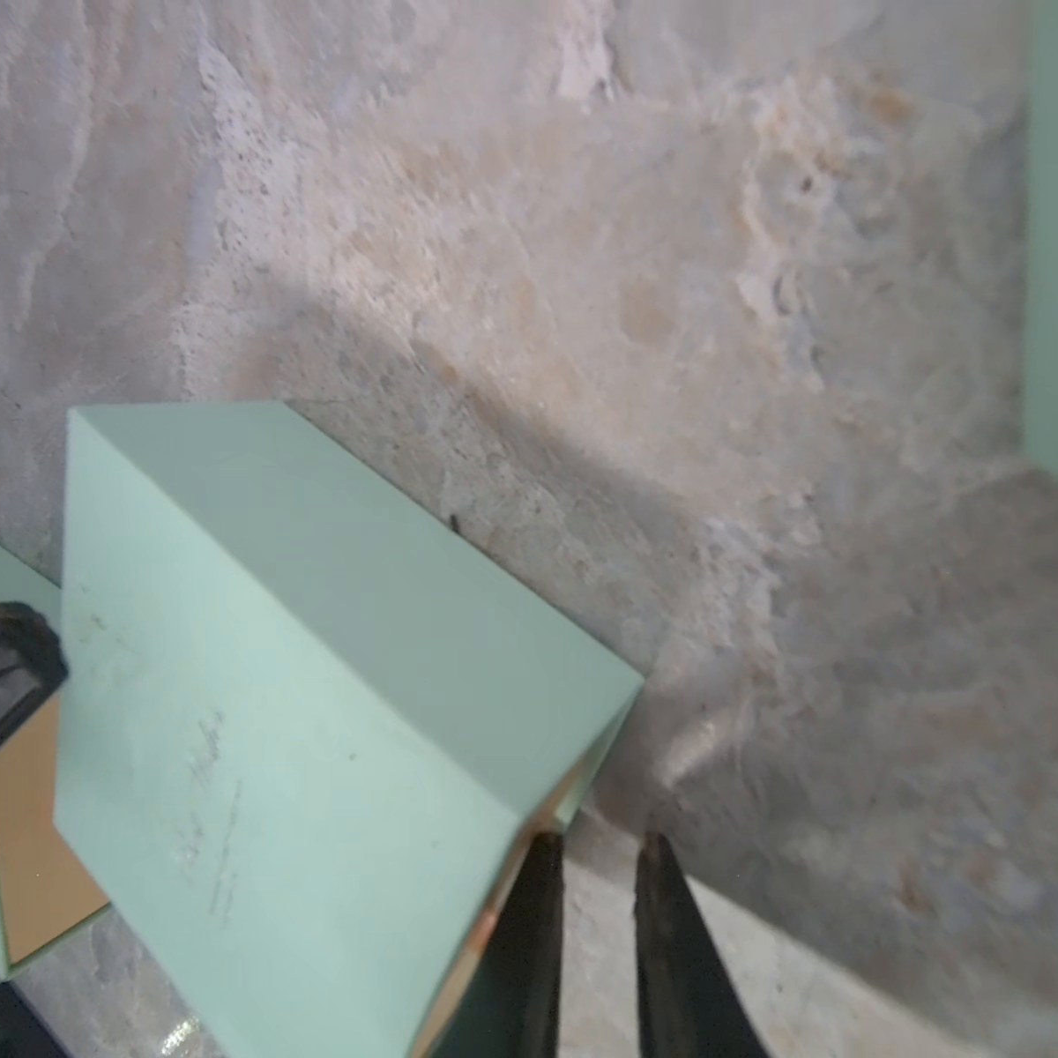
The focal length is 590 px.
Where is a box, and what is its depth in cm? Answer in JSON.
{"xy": [339, 714], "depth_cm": 8.2}
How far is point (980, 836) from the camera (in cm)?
7.8
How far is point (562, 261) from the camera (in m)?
0.09
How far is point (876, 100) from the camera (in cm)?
6.9
